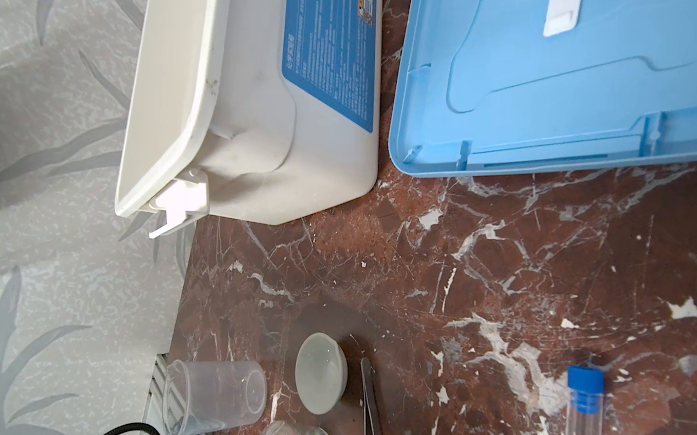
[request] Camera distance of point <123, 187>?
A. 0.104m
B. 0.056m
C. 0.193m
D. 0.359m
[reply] D
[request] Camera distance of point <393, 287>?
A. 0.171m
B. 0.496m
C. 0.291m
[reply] C
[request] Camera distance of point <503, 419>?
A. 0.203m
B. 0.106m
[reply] A
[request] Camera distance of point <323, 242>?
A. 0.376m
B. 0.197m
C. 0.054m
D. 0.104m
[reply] A
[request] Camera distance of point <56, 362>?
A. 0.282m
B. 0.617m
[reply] B
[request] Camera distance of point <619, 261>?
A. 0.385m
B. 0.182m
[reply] B
